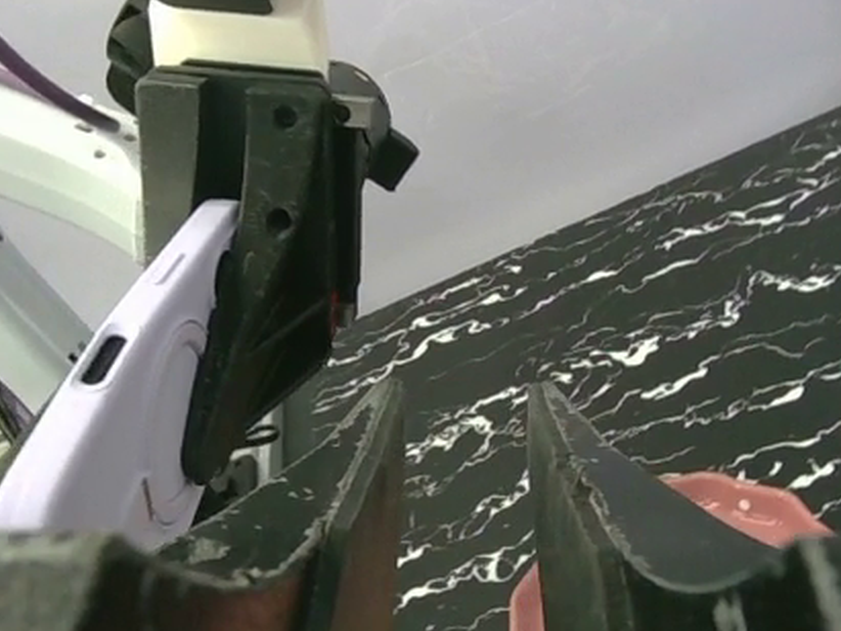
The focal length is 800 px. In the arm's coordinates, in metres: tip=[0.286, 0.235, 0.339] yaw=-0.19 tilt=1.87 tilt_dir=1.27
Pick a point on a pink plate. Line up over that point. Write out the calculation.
Pink plate: pixel (768, 517)
Going straight down, the gripper lands: below the picture
Gap right in the picture ~ 0.073 m
Gap up in the picture ~ 0.212 m
Picture right, in the arm's axes = (cos(yaw), sin(yaw)) = (cos(-0.19), sin(-0.19)) = (0.982, -0.189)
Picture up, in the arm's axes = (-sin(yaw), cos(yaw)) = (0.189, 0.982)
Move = gap right * picture right + gap up * picture up = 0.073 * (0.982, -0.189) + 0.212 * (0.189, 0.982) = (0.112, 0.194) m
Goal = tip + move = (0.286, 0.235) + (0.112, 0.194) = (0.398, 0.429) m
Distance to move = sqrt(0.112**2 + 0.194**2) = 0.224 m
Lined up before moving (within 0.02 m)? 0.224 >= 0.02, so no
